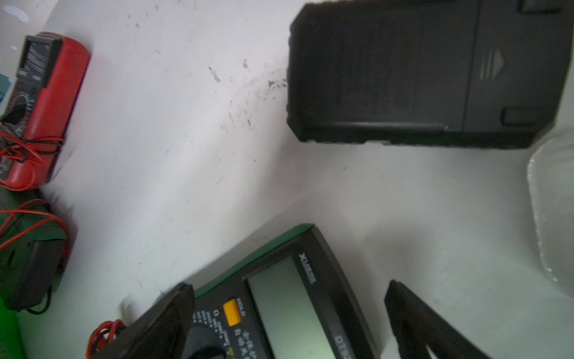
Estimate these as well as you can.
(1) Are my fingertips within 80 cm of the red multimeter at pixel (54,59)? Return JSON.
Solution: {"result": true}
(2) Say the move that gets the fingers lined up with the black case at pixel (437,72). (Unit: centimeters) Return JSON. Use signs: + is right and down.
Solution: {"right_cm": 6.6, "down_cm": -8.7}
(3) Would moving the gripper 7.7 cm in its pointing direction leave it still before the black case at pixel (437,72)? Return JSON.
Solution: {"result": false}
